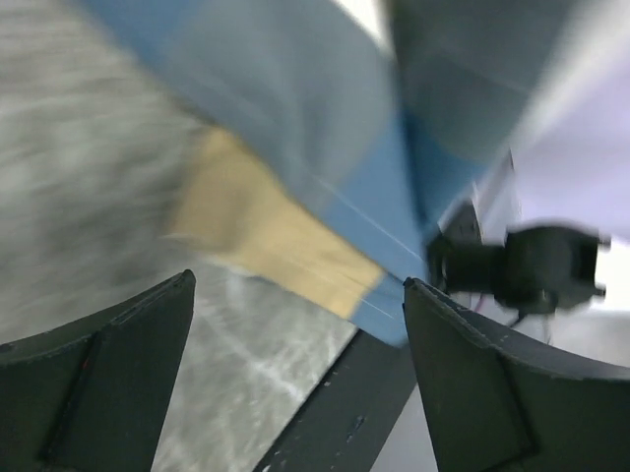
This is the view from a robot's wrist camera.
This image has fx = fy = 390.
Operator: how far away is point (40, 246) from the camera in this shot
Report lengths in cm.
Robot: 17.3 centimeters
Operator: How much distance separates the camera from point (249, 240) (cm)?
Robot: 25.8 centimeters
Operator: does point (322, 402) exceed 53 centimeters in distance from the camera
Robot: nope
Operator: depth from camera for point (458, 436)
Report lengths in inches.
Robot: 3.7 inches
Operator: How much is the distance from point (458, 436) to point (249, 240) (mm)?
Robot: 188 millimeters
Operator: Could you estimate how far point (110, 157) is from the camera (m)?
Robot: 0.190 meters
